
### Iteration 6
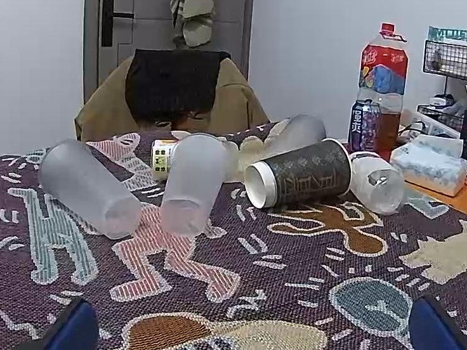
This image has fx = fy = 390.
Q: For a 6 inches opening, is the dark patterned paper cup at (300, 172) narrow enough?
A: yes
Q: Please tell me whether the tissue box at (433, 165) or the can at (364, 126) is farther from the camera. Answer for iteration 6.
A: the can

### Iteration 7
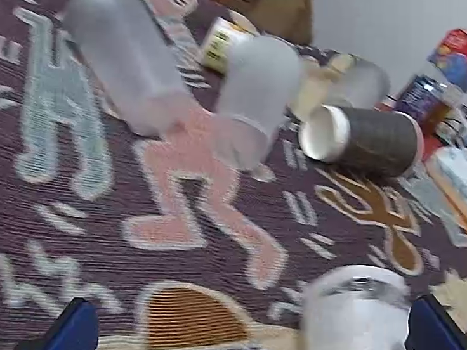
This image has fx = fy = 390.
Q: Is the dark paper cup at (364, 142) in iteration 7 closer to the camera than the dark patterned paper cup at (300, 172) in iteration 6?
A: yes
